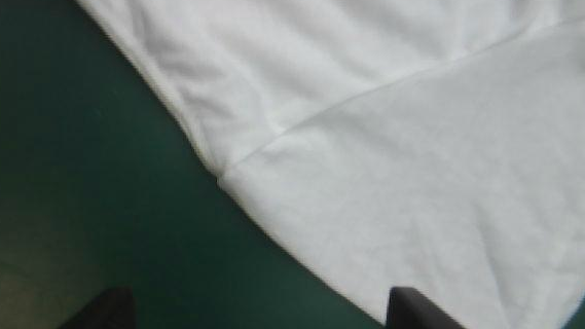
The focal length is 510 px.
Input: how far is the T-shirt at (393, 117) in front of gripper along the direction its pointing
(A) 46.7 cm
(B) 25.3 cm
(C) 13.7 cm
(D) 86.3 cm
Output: C
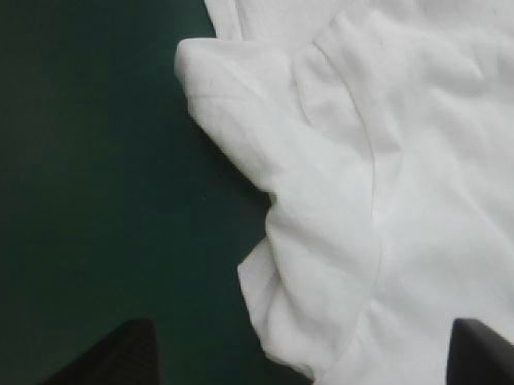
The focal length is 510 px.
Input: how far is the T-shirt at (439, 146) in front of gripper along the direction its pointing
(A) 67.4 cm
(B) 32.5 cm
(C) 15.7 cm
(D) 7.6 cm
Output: C
